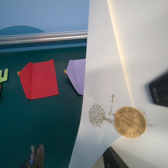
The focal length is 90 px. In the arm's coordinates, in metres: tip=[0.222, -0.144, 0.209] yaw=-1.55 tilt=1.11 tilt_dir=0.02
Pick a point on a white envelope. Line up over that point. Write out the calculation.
White envelope: pixel (144, 43)
Spot straight below the gripper: (73, 145)
Error right in the picture ≈ 0.052 m
Error up in the picture ≈ 0.051 m
Picture right, in the arm's axes = (cos(yaw), sin(yaw)) = (cos(-1.55), sin(-1.55)) = (0.021, -1.000)
Picture up, in the arm's axes = (-sin(yaw), cos(yaw)) = (1.000, 0.021)
Move = error right × picture right + error up × picture up = 0.052 × (0.021, -1.000) + 0.051 × (1.000, 0.021) = (0.052, -0.051) m
New position = tip + move = (0.222, -0.144) + (0.052, -0.051) = (0.274, -0.195) m
Length of the move = √(0.052² + (-0.051)²) = 0.073 m
Already lined up (within 0.02 m)? 0.073 ≥ 0.02, so no
